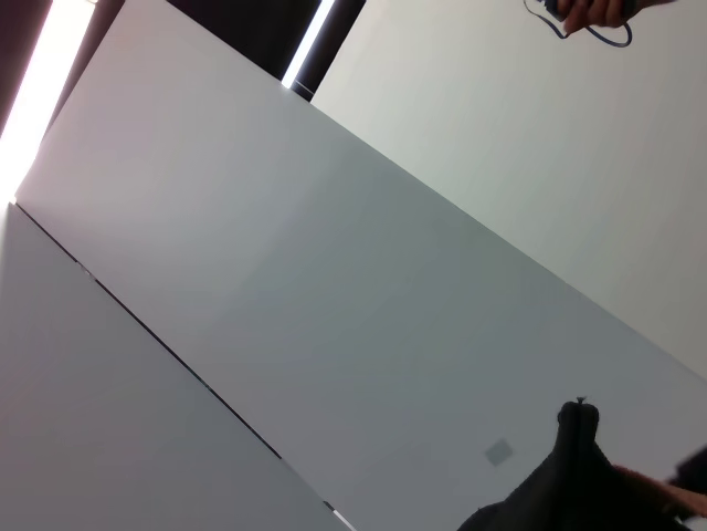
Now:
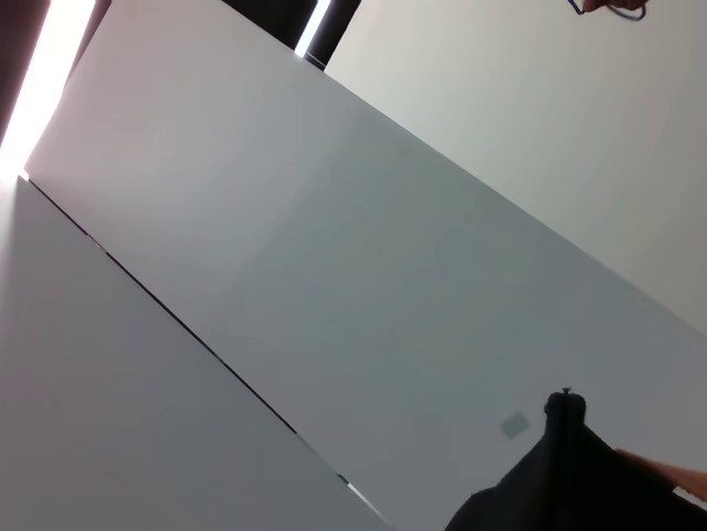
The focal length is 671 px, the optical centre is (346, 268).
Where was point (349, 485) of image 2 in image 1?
[335, 511]
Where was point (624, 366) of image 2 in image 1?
[605, 394]
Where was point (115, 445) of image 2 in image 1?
[101, 472]
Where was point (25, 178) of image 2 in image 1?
[16, 206]
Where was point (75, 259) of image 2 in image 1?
[64, 285]
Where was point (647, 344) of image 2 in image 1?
[627, 372]
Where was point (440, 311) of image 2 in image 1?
[425, 339]
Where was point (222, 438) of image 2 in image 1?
[209, 465]
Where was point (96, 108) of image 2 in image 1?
[88, 137]
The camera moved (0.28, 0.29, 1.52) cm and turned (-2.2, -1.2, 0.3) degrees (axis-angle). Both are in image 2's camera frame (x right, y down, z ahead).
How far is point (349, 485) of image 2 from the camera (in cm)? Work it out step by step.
Same point in image 1: (335, 511)
Lens distortion: small
Without the rotation = (335, 511) rotated by (2.2, 1.2, -0.3) degrees = (350, 482)
Shift in y = 482 - 485 = -3 px, too small to triangulate
Depth by eye ≈ 80.2 cm
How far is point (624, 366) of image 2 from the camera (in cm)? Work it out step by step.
Same point in image 1: (605, 394)
Lens distortion: small
Without the rotation = (605, 394) rotated by (2.2, 1.2, -0.3) degrees = (620, 367)
Shift in x = 620 - 624 = -4 px, too small to triangulate
Depth by eye ≈ 67.9 cm
